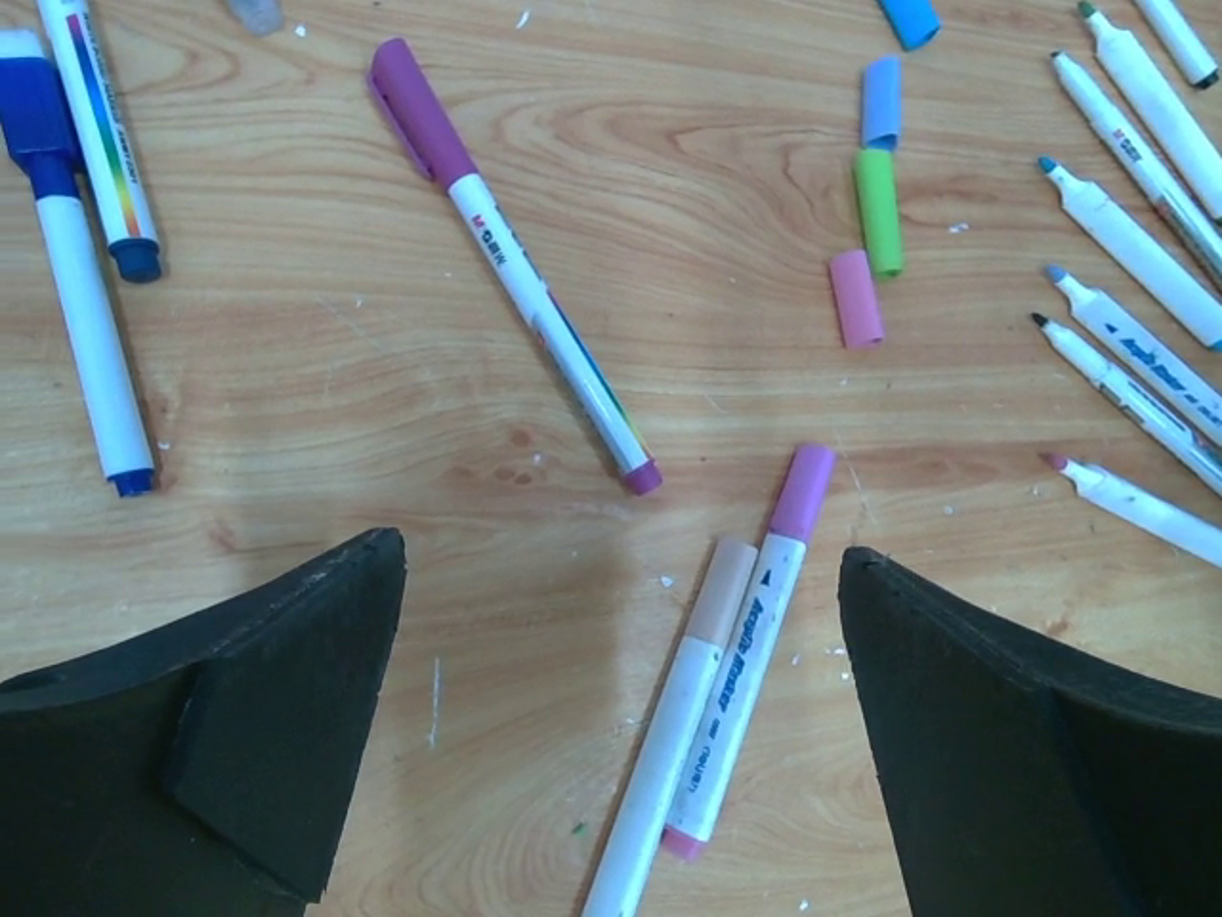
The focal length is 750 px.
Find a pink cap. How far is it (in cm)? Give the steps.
Position in the image: (850, 268)
Edge pixels: (847, 253), (866, 347)
Apparent size = √((866 - 847)² + (347 - 253)²) = 96 px
Physical size ≈ 3.1 cm
Distance from the camera = focal length · physical size / apparent size = 750 · 3.1 / 96 = 24.2 cm
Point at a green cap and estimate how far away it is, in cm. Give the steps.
Position in the image: (875, 163)
Edge pixels: (872, 150), (887, 275)
Apparent size = √((887 - 872)² + (275 - 150)²) = 126 px
Physical size ≈ 4.3 cm
Distance from the camera = focal length · physical size / apparent size = 750 · 4.3 / 126 = 25.6 cm
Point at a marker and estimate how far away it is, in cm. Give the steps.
Position in the image: (405, 96)
Edge pixels: (378, 51), (642, 494)
Apparent size = √((642 - 378)² + (494 - 51)²) = 516 px
Physical size ≈ 14.0 cm
Distance from the camera = focal length · physical size / apparent size = 750 · 14.0 / 516 = 20.3 cm
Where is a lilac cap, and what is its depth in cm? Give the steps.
Position in the image: (808, 478)
Edge pixels: (788, 535), (820, 445)
Apparent size = √((820 - 788)² + (535 - 445)²) = 96 px
Physical size ≈ 2.9 cm
Distance from the camera = focal length · physical size / apparent size = 750 · 2.9 / 96 = 22.7 cm
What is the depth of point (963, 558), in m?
0.249
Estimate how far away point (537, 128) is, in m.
0.222
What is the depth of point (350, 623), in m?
0.122
